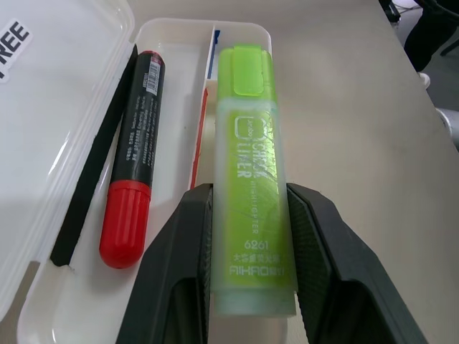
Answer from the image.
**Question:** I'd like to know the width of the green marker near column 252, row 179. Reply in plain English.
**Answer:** The estimated width of the green marker near column 252, row 179 is 2.3cm.

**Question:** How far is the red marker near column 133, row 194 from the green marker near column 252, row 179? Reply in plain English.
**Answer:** The real-world distance between the red marker near column 133, row 194 and the green marker near column 252, row 179 is approximately 5.5cm.

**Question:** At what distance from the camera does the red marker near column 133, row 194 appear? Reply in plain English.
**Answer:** The image puts the red marker near column 133, row 194 at a depth of 11.7cm.

